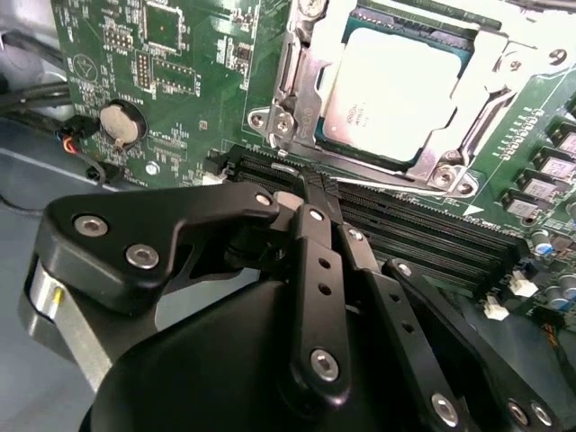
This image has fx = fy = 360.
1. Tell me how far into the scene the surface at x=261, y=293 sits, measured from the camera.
0.083 metres
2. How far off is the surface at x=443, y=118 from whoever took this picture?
0.130 metres
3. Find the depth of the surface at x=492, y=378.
0.082 metres
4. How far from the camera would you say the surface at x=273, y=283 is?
0.087 metres
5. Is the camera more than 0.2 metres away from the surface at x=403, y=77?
nope
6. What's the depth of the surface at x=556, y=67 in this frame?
0.116 metres
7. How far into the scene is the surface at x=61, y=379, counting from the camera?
0.125 metres
